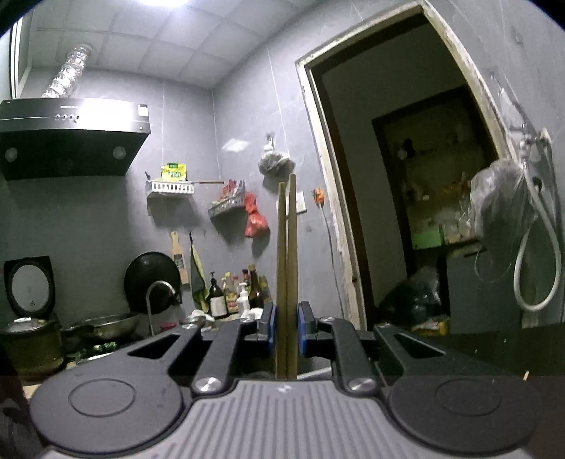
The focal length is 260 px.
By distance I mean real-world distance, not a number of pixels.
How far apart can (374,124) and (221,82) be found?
134.0cm

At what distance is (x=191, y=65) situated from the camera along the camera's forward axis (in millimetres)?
1323

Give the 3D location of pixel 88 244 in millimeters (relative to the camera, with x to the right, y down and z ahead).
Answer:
(-948, -9, 994)

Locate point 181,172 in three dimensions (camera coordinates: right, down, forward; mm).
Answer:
(-601, -425, 1381)

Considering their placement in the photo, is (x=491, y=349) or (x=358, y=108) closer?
(x=491, y=349)

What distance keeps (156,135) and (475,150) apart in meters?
2.234

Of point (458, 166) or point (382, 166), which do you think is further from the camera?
point (382, 166)

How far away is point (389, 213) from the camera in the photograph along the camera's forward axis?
6.763ft

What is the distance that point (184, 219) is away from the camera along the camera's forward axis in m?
1.394

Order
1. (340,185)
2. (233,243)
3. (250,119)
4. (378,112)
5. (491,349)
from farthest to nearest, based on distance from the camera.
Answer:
(378,112)
(233,243)
(250,119)
(340,185)
(491,349)

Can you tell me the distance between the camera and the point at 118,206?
112.9 centimetres

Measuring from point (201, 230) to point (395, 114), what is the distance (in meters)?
1.830

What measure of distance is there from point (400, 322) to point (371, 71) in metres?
2.094

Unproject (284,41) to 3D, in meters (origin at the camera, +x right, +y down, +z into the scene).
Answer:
(-0.012, -1.166, 1.156)

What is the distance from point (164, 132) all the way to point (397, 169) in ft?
5.953

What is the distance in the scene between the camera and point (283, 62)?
3.864 feet

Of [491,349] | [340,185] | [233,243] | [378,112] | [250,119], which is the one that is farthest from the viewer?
[378,112]

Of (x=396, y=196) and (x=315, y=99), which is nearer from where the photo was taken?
(x=315, y=99)

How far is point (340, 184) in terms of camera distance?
109.7 centimetres

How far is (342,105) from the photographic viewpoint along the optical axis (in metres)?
2.180

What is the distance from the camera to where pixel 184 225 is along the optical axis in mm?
1389

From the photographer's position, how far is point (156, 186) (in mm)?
1192

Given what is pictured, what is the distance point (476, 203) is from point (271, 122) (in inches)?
42.06
